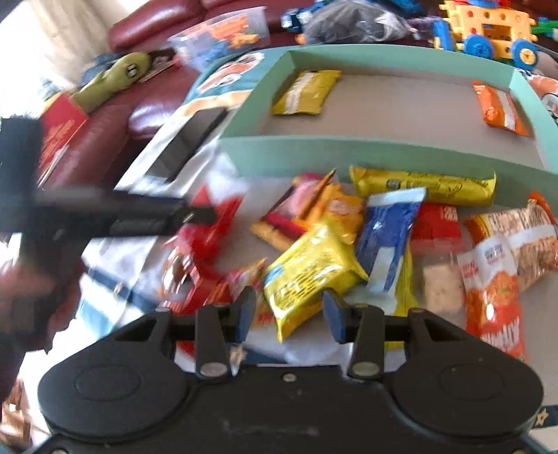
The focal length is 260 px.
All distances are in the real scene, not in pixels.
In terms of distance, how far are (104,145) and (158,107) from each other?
0.28 meters

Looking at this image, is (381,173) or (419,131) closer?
(381,173)

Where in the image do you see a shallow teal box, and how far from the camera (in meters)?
(314, 153), 0.230 meters

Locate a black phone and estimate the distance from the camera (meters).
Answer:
(188, 143), 0.360 meters

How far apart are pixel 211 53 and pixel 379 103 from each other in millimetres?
621

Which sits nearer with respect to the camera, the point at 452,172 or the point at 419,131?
the point at 452,172

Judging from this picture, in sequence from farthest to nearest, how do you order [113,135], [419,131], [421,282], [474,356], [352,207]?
[113,135]
[419,131]
[352,207]
[421,282]
[474,356]

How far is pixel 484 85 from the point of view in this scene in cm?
26.1

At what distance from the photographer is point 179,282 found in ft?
0.75

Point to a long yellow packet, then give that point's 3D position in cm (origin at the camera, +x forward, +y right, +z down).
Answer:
(423, 185), at (19.1, 11.1, -3.7)

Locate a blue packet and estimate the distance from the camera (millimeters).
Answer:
(390, 234), 174 millimeters

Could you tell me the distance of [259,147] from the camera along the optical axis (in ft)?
0.81

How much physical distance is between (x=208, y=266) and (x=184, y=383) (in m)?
0.20

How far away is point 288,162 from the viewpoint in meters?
0.25

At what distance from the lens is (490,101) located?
9.10 inches

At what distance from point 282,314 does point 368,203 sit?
11.5 cm

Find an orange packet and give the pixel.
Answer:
(500,108)

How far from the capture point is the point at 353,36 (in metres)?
0.50

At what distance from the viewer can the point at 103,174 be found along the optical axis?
775 mm

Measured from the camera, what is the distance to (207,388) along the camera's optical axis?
0.05 metres

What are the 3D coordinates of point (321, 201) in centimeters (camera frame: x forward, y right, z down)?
(20.8, 2.7, -2.3)

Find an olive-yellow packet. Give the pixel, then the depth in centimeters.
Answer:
(307, 91), 32.1 centimeters

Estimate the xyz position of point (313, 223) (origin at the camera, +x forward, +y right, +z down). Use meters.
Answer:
(0.201, 0.019, -0.006)
